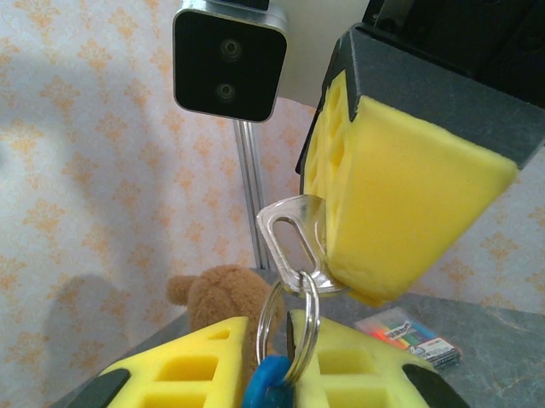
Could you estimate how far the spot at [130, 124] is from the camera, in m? It's 0.631 metres away.
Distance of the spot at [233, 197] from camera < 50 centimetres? No
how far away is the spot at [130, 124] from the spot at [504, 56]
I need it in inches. Around 25.1 inches.
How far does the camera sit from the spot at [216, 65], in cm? The camera is 12.6 centimetres from the spot at [216, 65].
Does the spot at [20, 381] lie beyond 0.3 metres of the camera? Yes
